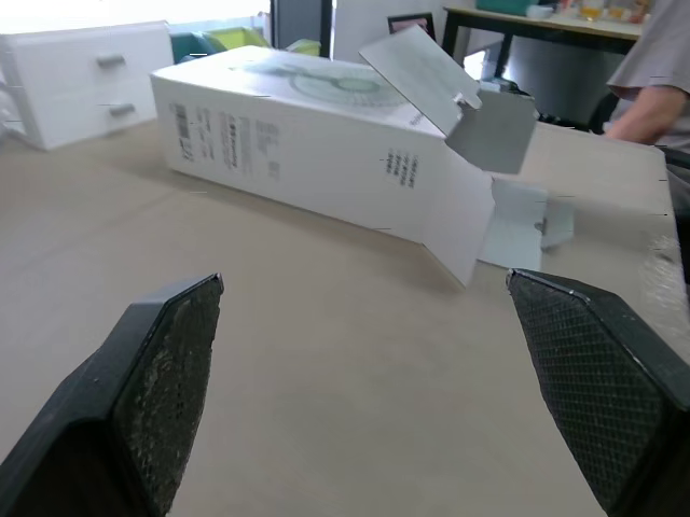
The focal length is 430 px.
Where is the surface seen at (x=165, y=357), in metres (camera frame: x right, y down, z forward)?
(-0.029, 0.016, 0.068)

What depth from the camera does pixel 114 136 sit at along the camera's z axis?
1.440 feet

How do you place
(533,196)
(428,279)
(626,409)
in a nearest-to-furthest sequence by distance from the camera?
(626,409) → (428,279) → (533,196)

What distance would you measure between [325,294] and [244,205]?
126 millimetres

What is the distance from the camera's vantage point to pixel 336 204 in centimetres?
33.4

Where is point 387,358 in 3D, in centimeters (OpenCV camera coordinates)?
(2.2, 5.5, 22.7)

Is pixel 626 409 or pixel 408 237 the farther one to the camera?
pixel 408 237

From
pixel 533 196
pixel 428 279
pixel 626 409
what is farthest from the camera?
pixel 533 196

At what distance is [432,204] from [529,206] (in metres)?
0.132

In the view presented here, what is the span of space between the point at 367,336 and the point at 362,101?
0.182m

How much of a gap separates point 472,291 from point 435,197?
72 mm

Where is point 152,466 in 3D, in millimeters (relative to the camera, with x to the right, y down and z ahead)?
(-29, 32, 63)

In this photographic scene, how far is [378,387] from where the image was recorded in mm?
210

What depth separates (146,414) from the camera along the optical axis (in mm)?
62

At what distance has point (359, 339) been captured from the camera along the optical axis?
0.236 meters

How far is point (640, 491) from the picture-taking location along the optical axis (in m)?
0.060

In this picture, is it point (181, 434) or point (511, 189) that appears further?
point (511, 189)

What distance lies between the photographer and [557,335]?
0.262ft

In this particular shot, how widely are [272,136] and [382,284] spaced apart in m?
0.144

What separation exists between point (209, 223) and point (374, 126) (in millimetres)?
142

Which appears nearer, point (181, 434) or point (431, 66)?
point (181, 434)

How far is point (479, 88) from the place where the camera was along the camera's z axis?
0.347 meters

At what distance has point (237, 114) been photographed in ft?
1.072
